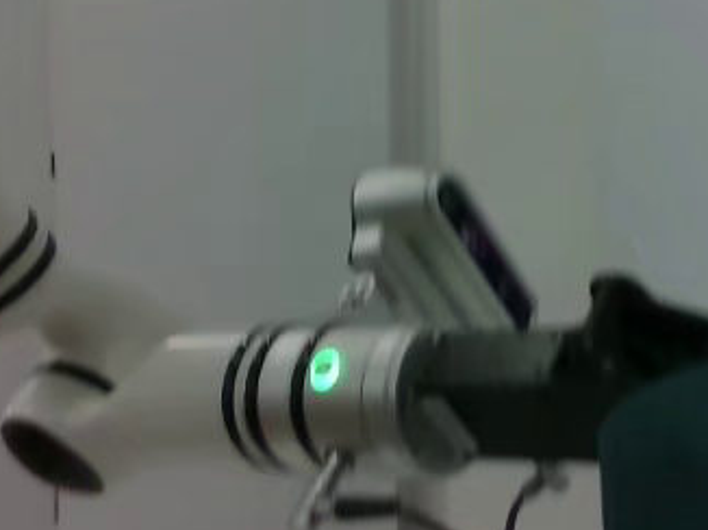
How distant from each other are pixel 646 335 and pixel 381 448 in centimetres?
11.9

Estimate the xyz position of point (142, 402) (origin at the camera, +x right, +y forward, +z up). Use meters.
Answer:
(-0.088, 0.567, -0.058)

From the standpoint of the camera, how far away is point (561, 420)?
0.445 metres

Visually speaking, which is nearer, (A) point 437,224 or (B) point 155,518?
(A) point 437,224

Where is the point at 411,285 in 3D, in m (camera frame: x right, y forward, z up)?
(0.025, 0.567, -0.009)

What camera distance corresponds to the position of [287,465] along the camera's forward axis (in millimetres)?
530

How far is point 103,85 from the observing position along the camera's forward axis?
5.109ft

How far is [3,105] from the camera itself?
60.99 inches

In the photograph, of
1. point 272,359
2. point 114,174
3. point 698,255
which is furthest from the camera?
point 114,174

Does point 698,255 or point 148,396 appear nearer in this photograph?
point 148,396

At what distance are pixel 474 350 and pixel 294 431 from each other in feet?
0.281

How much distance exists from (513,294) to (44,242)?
0.662 ft

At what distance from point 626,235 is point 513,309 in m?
0.521

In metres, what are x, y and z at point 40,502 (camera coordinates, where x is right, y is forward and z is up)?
(-0.353, 1.563, -0.270)

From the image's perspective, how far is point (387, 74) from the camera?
1.560 m

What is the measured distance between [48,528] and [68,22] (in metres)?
0.579

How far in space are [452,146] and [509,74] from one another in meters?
0.168

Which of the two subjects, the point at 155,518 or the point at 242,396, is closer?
the point at 242,396

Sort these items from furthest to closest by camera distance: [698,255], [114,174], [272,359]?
[114,174]
[698,255]
[272,359]

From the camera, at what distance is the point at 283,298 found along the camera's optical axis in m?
1.558

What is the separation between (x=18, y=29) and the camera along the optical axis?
1553mm

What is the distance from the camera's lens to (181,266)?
1556 millimetres

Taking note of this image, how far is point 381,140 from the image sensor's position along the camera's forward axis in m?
1.562
